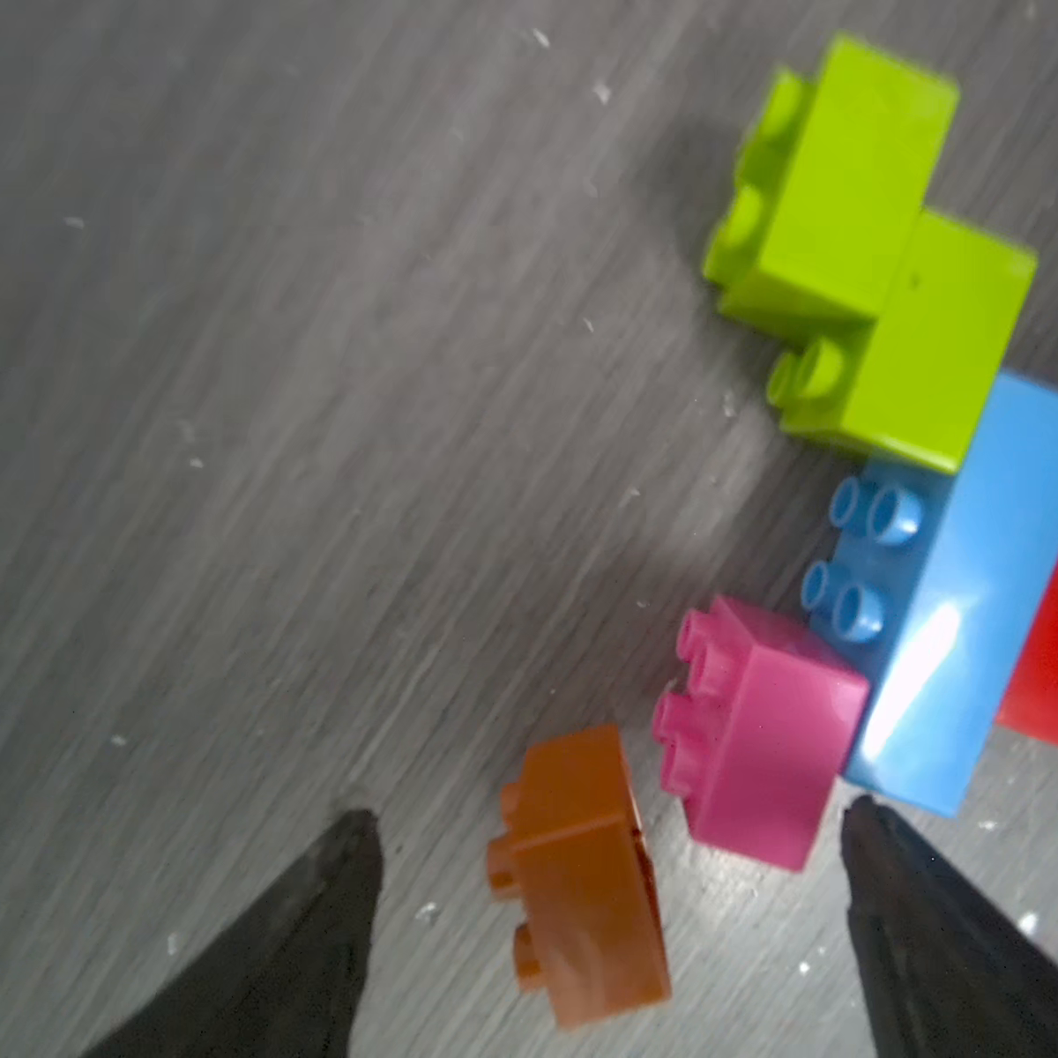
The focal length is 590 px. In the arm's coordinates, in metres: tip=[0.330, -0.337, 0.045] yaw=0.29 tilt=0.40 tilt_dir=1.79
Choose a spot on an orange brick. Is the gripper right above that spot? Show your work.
Orange brick: at (581, 878)
Going straight down, the gripper lands at: (601, 847)
Offset right in the picture: about -0.003 m
Offset up in the picture: about 0.000 m
Picture right, in the arm's axes = (cos(yaw), sin(yaw)) = (cos(0.29), sin(0.29)) = (0.958, 0.286)
Picture up, in the arm's axes = (-sin(yaw), cos(yaw)) = (-0.286, 0.958)
Move = offset right * picture right + offset up * picture up = -0.003 * (0.958, 0.286) + 0.000 * (-0.286, 0.958) = (-0.003, -0.001) m
Goal = tip + move = (0.330, -0.337) + (-0.003, -0.001) = (0.327, -0.338) m
Distance to move = sqrt((-0.003)^2 + (-0.001)^2) = 0.003 m
Lined up (within 0.02 m)? 0.003 < 0.02, so yes
